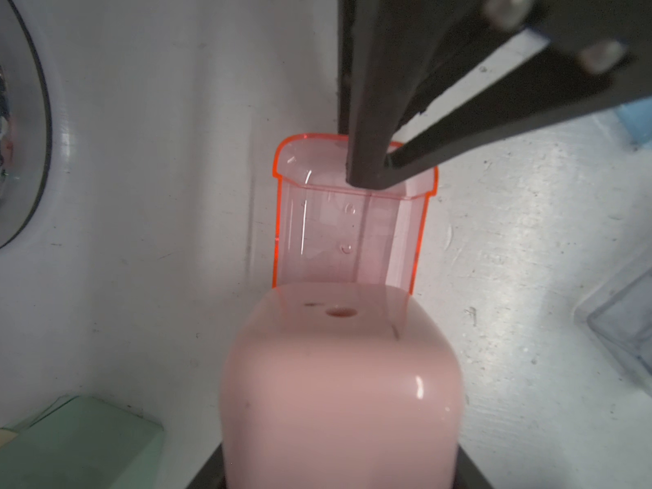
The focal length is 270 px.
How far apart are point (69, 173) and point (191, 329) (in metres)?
0.10

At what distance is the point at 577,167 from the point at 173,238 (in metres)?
0.19

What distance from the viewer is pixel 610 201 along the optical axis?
0.12 metres

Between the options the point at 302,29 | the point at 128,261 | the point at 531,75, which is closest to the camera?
the point at 531,75

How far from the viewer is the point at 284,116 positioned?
0.415 ft

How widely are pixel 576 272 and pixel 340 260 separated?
0.344 feet

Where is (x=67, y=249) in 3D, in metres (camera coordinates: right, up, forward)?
(-0.143, -0.003, 0.145)

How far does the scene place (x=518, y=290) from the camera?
0.13 m

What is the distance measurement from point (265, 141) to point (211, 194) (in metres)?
0.04

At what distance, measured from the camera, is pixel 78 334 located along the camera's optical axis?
0.15m

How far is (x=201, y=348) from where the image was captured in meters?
0.15

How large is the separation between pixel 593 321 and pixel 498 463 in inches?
3.22

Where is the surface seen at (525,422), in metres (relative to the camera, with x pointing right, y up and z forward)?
(0.099, -0.084, 0.138)

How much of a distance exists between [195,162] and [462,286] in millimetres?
139

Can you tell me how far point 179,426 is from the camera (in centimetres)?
15.5

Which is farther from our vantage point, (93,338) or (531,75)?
(93,338)

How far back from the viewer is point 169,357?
14.9 cm

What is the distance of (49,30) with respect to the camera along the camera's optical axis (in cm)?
12.8

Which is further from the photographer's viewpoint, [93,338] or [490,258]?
[93,338]

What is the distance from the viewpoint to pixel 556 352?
132 millimetres

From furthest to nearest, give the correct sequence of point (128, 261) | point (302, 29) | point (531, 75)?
point (128, 261)
point (302, 29)
point (531, 75)

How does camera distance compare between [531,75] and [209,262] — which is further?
[209,262]

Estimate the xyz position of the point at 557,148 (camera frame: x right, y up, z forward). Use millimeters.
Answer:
(97, 38, 121)
